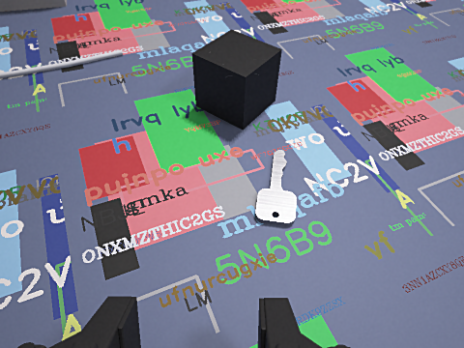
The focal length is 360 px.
| end effector tip to the key distance | 8.8 cm. |
| left/right shift for the cube | 1.1 cm to the right. |
| delta to the spot at pixel <11, 175> (gripper frame) | 11.6 cm to the left, then 2.8 cm up, then 8.9 cm forward. |
